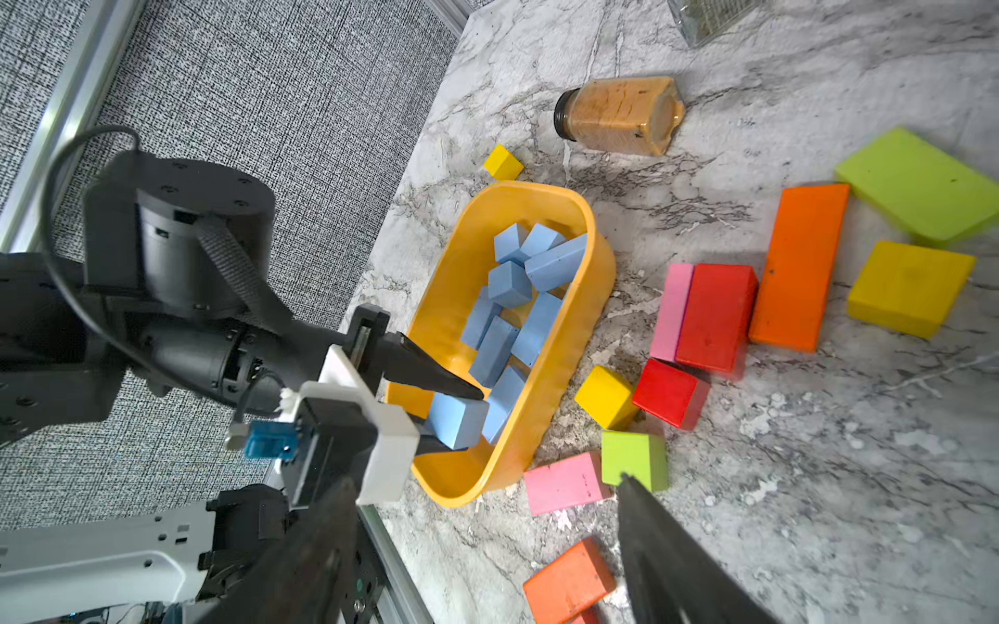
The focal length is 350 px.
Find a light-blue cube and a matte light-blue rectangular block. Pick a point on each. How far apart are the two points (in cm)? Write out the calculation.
Light-blue cube: pixel (511, 291), depth ≈ 32.7 cm
Matte light-blue rectangular block: pixel (532, 336), depth ≈ 30.8 cm
Difference in the image plane ≈ 4.1 cm
Depth difference = 32.7 − 30.8 = 1.9 cm
Total distance = √(difference in the image plane² + depth difference²) = √(4.1² + 1.9²) = 4.5 cm
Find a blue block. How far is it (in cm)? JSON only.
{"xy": [553, 267], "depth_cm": 29.3}
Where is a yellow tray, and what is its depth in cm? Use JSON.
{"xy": [456, 477], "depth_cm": 29.6}
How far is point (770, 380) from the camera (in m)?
0.203
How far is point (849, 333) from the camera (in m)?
0.186
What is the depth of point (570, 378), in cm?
28.4
